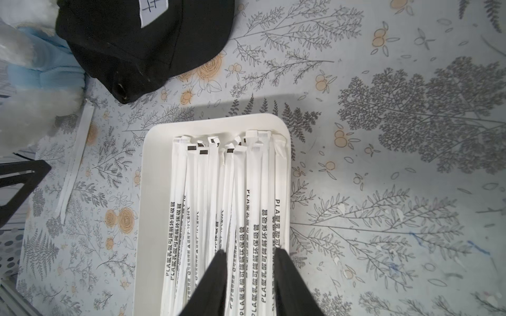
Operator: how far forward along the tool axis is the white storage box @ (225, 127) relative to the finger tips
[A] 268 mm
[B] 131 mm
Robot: B
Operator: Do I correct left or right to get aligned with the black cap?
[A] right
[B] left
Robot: B
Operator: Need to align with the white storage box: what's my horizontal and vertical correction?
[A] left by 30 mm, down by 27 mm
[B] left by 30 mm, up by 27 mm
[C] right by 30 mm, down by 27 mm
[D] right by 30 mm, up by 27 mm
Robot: B
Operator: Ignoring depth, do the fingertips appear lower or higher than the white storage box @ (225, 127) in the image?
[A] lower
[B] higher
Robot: A
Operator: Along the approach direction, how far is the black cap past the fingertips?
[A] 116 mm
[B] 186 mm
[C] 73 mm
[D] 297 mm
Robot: B
